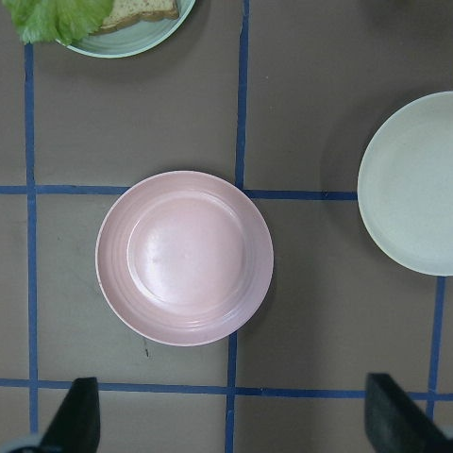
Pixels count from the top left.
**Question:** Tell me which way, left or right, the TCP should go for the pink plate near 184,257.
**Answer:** Left.

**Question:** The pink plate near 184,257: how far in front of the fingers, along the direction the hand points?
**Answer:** 36 cm.

